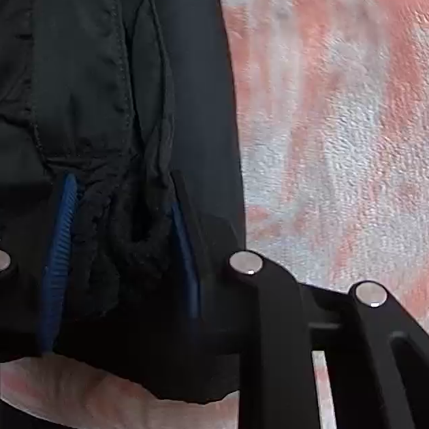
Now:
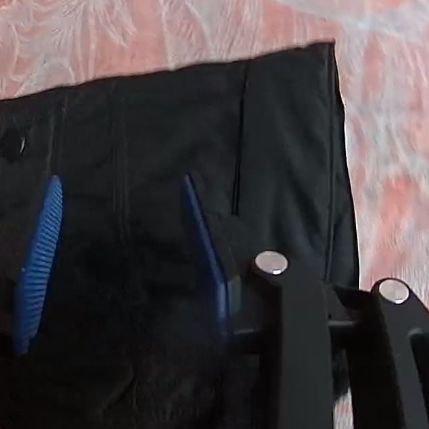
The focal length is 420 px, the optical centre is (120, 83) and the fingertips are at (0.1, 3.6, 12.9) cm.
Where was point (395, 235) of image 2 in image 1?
[322, 56]
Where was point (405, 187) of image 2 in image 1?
out of view
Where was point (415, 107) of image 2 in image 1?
out of view
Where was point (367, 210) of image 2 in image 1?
[281, 34]
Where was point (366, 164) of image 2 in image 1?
out of view
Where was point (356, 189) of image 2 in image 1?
[261, 15]
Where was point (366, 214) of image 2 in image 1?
[281, 40]
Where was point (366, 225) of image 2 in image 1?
[284, 52]
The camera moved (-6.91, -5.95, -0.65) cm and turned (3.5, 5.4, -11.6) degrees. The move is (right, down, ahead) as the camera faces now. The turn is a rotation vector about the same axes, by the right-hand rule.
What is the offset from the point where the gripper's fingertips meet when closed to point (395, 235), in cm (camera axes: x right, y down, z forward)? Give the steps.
Match in image 1: (322, 56)
Lens distortion: too large to triangulate
Estimated depth ≈ 15.6 cm
Right of the camera ≈ 12.9 cm
Down from the camera ≈ 7.2 cm
Offset = (right, down, depth) - fingertips = (12.9, 7.2, 15.6) - (0.1, 3.6, 12.9) = (12.8, 3.6, 2.7) cm
Is that point where the fingertips would close? no
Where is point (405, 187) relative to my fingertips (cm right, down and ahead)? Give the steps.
Match in image 1: out of view, so can't triangulate
Estimated depth ≈ 16.2 cm
Right of the camera ≈ 13.6 cm
Down from the camera ≈ 5.0 cm
Offset = (right, down, depth) - fingertips = (13.6, 5.0, 16.2) - (0.1, 3.6, 12.9) = (13.5, 1.4, 3.3) cm
Is that point where the fingertips would close? no
